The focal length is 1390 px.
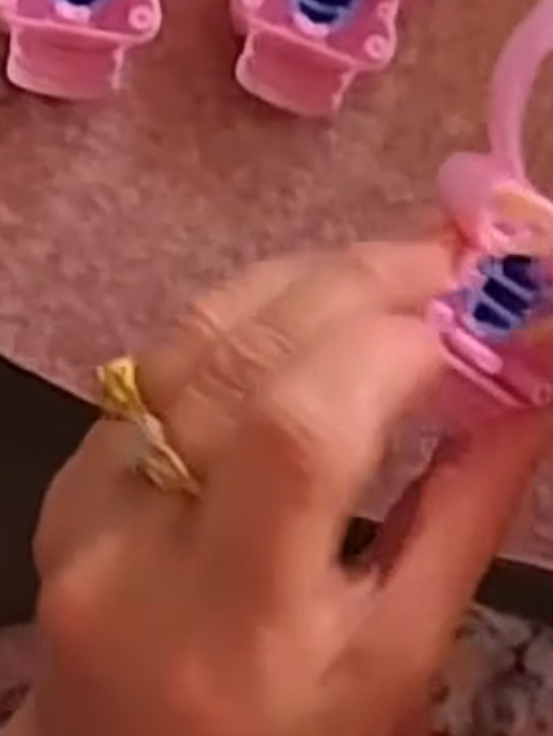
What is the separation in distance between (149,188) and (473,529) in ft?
0.36

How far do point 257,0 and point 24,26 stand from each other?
0.166ft

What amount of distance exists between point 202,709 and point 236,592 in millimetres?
19

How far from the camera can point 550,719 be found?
0.37 m

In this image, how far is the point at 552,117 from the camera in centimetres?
33.6

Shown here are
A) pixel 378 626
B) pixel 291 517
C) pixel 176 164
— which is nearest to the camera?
pixel 291 517

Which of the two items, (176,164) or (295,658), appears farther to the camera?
(176,164)

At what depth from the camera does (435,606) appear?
0.25 metres

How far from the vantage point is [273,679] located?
0.21 metres

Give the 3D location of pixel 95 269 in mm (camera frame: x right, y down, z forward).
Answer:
(-40, -22, 304)

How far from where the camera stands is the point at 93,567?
0.709 feet

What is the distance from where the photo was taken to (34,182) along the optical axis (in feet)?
1.00

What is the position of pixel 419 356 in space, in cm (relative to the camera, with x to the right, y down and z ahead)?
(2.2, -0.2, 22.2)

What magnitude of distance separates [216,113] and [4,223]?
55 mm

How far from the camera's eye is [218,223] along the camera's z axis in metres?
0.31

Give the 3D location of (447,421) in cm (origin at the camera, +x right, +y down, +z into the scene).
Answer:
(3.2, 1.0, 26.5)

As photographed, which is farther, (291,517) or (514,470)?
(514,470)

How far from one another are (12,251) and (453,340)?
0.339 ft

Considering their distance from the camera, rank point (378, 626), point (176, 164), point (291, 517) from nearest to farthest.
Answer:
point (291, 517) < point (378, 626) < point (176, 164)

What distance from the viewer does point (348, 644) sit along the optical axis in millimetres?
238

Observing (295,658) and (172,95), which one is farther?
(172,95)

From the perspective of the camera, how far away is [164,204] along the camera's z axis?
1.012 feet

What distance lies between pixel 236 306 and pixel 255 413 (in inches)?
1.36
